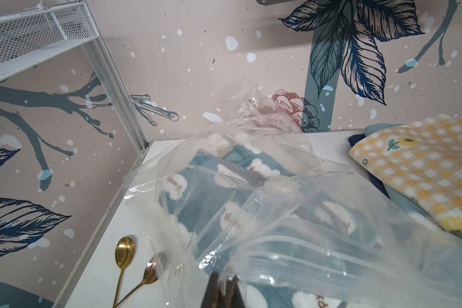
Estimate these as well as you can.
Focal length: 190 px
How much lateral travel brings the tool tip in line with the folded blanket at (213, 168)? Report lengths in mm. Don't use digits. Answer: Left by thirteen millimetres
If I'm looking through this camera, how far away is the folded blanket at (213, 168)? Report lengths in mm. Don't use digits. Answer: Four hundred fifteen millimetres
